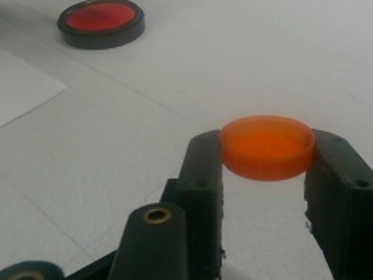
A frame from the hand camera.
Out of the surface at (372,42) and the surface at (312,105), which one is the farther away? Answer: surface at (372,42)
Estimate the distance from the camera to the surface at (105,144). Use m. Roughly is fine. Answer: 0.20
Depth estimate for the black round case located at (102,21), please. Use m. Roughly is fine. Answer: 0.29
